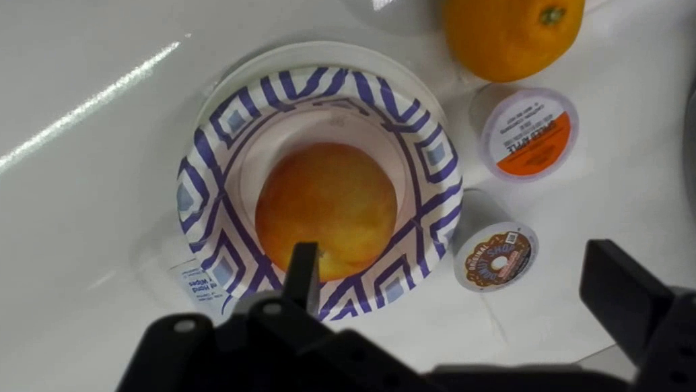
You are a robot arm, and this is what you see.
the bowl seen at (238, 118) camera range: 238 mm
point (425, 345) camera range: 372 mm
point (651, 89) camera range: 284 mm
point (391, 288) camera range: 294 mm
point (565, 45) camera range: 216 mm
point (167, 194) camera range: 293 mm
